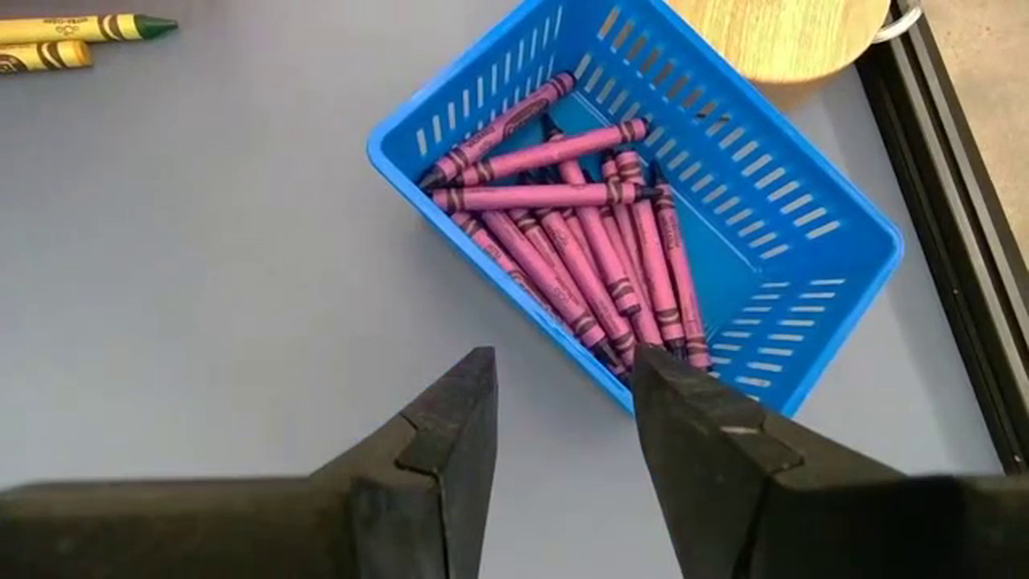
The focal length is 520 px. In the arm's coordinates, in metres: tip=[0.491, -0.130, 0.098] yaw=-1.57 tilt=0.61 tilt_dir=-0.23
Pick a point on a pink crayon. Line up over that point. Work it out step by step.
Pink crayon: pixel (677, 258)
Going straight down, the gripper lands at: (500, 393)
Gap right in the picture ≈ 0.069 m
Gap up in the picture ≈ 0.054 m
Picture right, in the arm's axes = (cos(yaw), sin(yaw)) = (cos(-1.57), sin(-1.57)) = (0.001, -1.000)
Picture up, in the arm's axes = (-sin(yaw), cos(yaw)) = (1.000, 0.001)
Move = gap right * picture right + gap up * picture up = 0.069 * (0.001, -1.000) + 0.054 * (1.000, 0.001) = (0.054, -0.069) m
Goal = tip + move = (0.491, -0.130) + (0.054, -0.069) = (0.545, -0.199) m
Length of the move = sqrt(0.054^2 + (-0.069)^2) = 0.088 m
Lined up before the move (within 0.02 m)? 0.088 >= 0.02, so no
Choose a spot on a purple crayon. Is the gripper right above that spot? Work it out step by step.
Purple crayon: pixel (549, 153)
Going straight down, the gripper lands at: (500, 393)
Gap right in the picture ≈ 0.015 m
Gap up in the picture ≈ 0.091 m
Picture right, in the arm's axes = (cos(yaw), sin(yaw)) = (cos(-1.57), sin(-1.57)) = (0.001, -1.000)
Picture up, in the arm's axes = (-sin(yaw), cos(yaw)) = (1.000, 0.001)
Move = gap right * picture right + gap up * picture up = 0.015 * (0.001, -1.000) + 0.091 * (1.000, 0.001) = (0.091, -0.015) m
Goal = tip + move = (0.491, -0.130) + (0.091, -0.015) = (0.582, -0.145) m
Length of the move = sqrt(0.091^2 + (-0.015)^2) = 0.092 m
Lined up (within 0.02 m)? 0.092 >= 0.02, so no
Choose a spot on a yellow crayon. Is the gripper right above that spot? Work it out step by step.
Yellow crayon: pixel (40, 55)
Going straight down, the gripper lands at: (500, 393)
Gap right in the picture ≈ -0.171 m
Gap up in the picture ≈ 0.116 m
Picture right, in the arm's axes = (cos(yaw), sin(yaw)) = (cos(-1.57), sin(-1.57)) = (0.001, -1.000)
Picture up, in the arm's axes = (-sin(yaw), cos(yaw)) = (1.000, 0.001)
Move = gap right * picture right + gap up * picture up = -0.171 * (0.001, -1.000) + 0.116 * (1.000, 0.001) = (0.116, 0.171) m
Goal = tip + move = (0.491, -0.130) + (0.116, 0.171) = (0.607, 0.041) m
Length of the move = sqrt(0.116^2 + 0.171^2) = 0.207 m
Lined up (within 0.02 m)? 0.207 >= 0.02, so no
